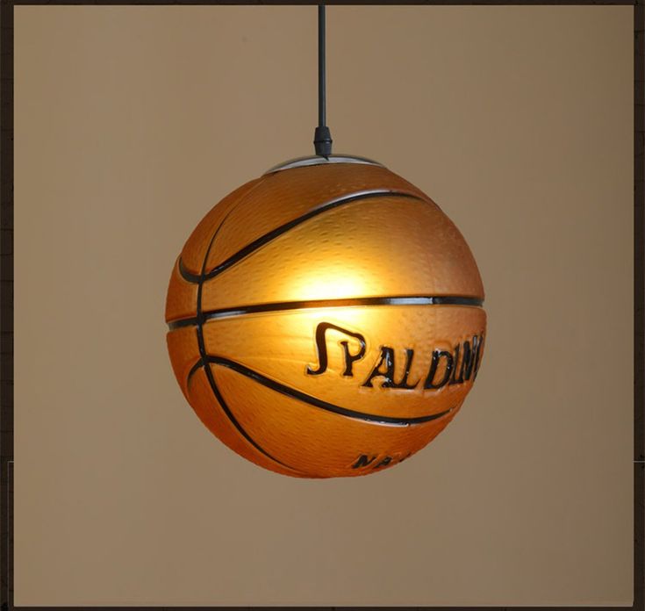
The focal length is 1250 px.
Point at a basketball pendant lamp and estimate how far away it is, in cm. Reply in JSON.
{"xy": [327, 315], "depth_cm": 91.2}
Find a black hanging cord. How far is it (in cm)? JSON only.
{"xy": [322, 127], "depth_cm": 105.1}
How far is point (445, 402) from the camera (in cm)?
96.6
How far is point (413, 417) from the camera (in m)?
0.947
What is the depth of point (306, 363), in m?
0.911
